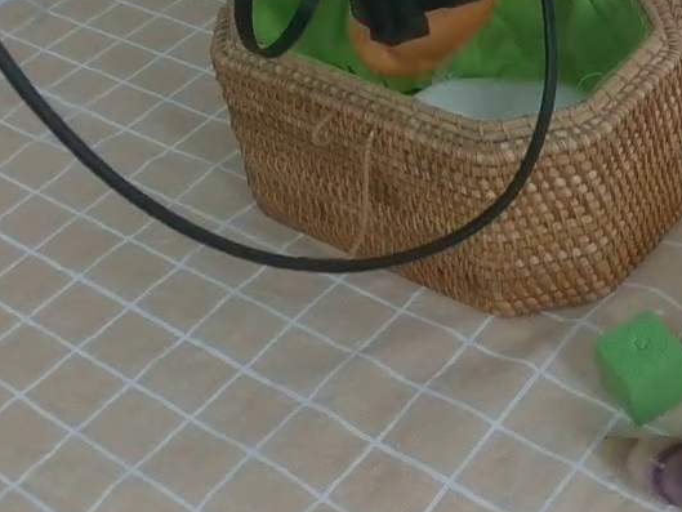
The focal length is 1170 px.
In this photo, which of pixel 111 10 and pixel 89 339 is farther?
pixel 111 10

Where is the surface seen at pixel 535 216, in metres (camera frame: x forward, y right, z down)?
(0.578, 0.097, -0.020)

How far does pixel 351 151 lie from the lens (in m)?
0.622

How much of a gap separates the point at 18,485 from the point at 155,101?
0.338m

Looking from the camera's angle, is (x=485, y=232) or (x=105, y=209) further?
(x=105, y=209)

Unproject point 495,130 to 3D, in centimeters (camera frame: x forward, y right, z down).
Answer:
(55.1, 7.3, -6.0)

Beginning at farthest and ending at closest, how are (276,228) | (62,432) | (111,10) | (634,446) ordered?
(111,10), (276,228), (62,432), (634,446)

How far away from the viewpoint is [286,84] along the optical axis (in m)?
0.631

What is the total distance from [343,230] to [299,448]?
141 millimetres

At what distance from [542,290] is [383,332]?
0.305ft

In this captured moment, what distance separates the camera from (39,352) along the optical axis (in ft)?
2.291

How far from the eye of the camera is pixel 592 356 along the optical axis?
607 millimetres

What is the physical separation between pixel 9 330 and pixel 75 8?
38.1cm

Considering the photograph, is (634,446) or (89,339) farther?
(89,339)

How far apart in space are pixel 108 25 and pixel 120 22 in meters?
0.011

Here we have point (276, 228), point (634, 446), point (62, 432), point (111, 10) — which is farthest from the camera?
point (111, 10)

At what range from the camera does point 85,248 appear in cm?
76.1

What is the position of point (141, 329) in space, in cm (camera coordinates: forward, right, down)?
(69.4, -11.5, 4.2)

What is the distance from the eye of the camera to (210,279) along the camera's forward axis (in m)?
0.715

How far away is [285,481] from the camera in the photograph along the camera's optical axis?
59.0cm

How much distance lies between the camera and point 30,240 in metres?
0.779

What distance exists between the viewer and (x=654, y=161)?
602 mm

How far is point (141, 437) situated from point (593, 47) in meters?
0.326
